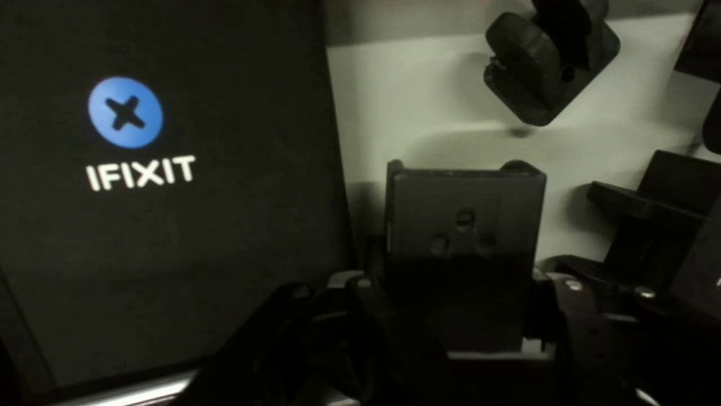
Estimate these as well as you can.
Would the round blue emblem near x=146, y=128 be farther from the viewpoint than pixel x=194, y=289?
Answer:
nope
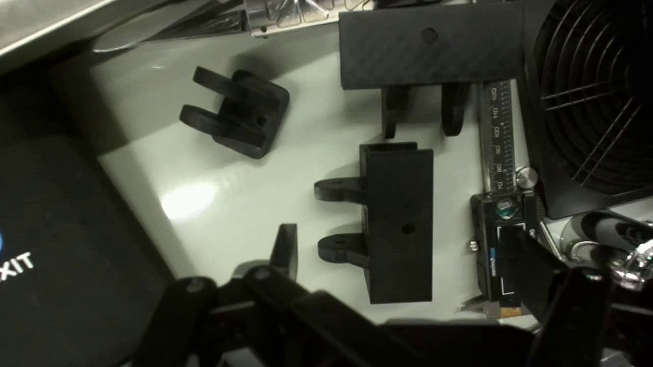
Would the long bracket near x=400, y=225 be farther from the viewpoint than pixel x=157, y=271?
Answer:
nope
